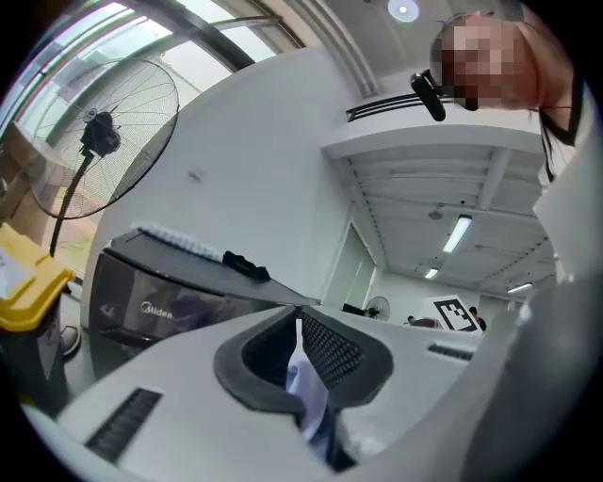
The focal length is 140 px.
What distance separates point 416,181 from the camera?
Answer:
1.553 m
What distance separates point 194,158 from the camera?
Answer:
0.689 m
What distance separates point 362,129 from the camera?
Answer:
1.232 m
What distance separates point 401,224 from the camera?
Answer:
2.573 m
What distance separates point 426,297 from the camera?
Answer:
3.898 m
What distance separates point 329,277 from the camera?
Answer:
2.054 m
